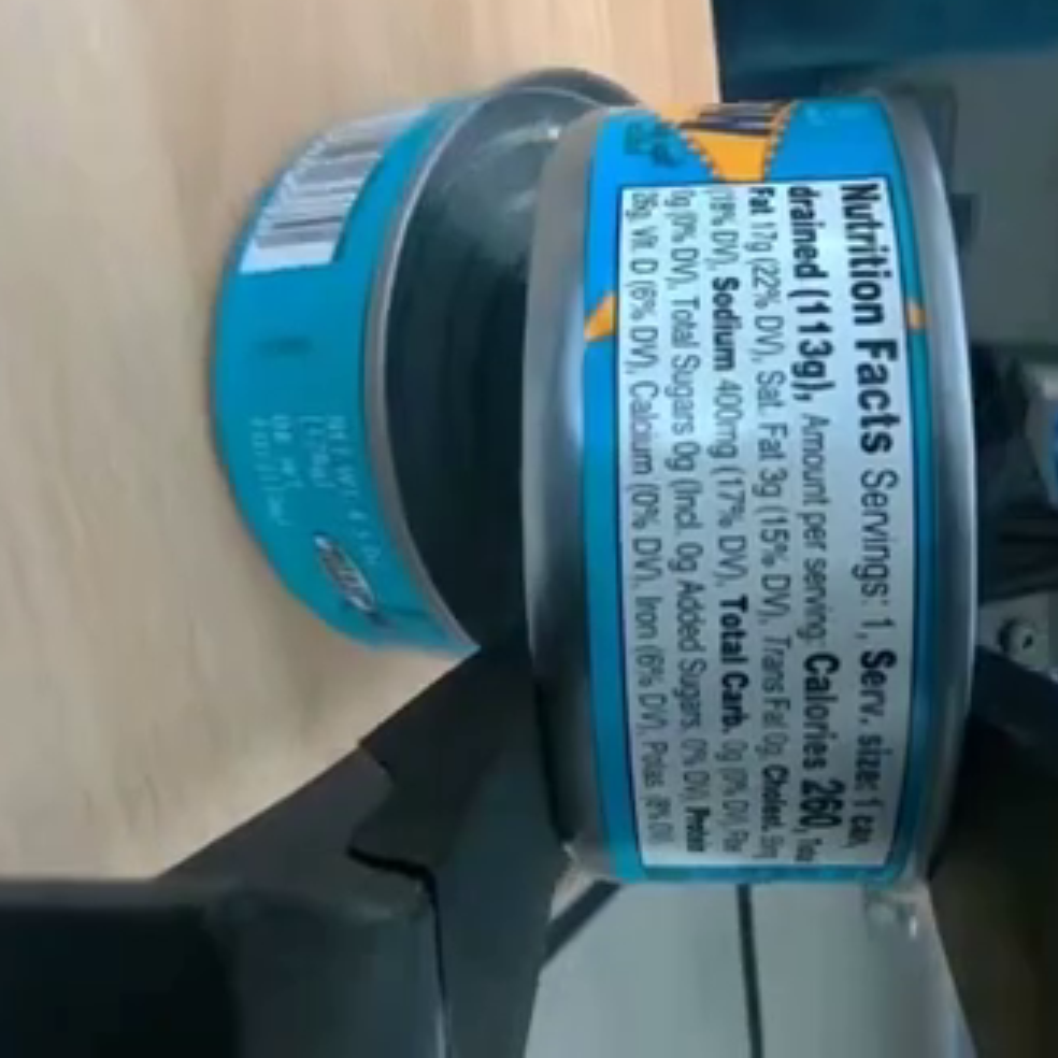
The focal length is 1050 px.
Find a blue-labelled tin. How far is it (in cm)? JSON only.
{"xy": [372, 295], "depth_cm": 12.2}
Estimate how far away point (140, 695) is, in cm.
13.1
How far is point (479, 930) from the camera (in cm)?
6.3
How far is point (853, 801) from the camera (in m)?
0.08
